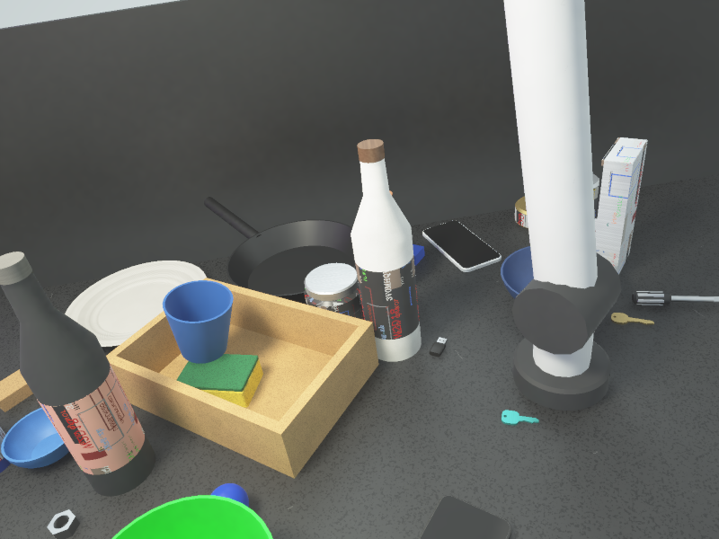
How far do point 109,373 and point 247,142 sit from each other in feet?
2.167

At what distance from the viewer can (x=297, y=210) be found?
4.062ft

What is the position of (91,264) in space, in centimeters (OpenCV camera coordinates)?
(-59.9, -1.1, 125.3)

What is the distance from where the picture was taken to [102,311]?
0.963 meters

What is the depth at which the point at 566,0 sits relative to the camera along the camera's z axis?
0.468m

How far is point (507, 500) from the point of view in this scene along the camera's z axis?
1.901 ft

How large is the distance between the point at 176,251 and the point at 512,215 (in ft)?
2.397

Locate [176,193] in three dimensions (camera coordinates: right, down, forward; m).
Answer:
(-0.386, -0.160, 1.185)

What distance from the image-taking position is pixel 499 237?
3.294ft

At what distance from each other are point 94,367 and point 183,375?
0.181 meters

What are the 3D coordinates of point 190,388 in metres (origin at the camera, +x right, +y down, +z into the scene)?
(-0.201, 0.142, 0.671)

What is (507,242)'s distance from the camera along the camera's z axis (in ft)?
3.235

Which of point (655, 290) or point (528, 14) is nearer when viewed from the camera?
point (528, 14)

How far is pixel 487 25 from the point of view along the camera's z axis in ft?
3.522

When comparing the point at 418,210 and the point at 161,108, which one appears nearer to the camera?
the point at 161,108

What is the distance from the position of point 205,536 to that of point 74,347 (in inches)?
8.92

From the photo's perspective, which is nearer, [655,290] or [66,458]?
[66,458]

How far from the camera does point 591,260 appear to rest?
58.9 centimetres

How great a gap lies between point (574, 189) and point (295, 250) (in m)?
0.605

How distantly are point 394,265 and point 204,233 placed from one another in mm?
680

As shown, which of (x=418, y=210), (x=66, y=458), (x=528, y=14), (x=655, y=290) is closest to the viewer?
(x=528, y=14)

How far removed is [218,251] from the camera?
1270 millimetres

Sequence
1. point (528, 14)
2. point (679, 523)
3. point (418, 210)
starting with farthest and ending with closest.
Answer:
1. point (418, 210)
2. point (679, 523)
3. point (528, 14)
